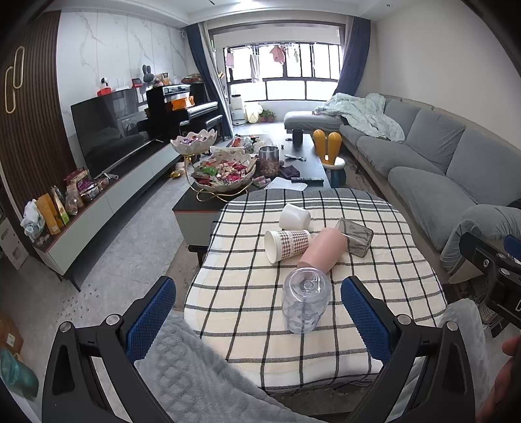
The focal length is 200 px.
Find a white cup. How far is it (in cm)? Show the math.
Position in the image: (295, 216)
Endpoints: (279, 215), (310, 220)
Span in pixels = √((310 - 279)² + (220 - 215)²) = 31 px
Real span ≈ 7.9 cm
Depth = focal length × real span / span in pixels = 200 × 7.9 / 31 = 51.0 cm
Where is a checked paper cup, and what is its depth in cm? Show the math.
Position in the image: (286, 244)
Endpoints: (287, 230), (288, 258)
Span in pixels = √((288 - 287)² + (258 - 230)²) = 28 px
Real span ≈ 6.0 cm
Depth = focal length × real span / span in pixels = 200 × 6.0 / 28 = 42.9 cm
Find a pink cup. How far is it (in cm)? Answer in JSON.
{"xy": [322, 249], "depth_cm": 38.7}
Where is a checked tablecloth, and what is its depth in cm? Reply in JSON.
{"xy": [253, 293], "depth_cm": 38.8}
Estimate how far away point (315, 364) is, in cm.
25.9
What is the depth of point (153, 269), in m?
1.085
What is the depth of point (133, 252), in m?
1.212
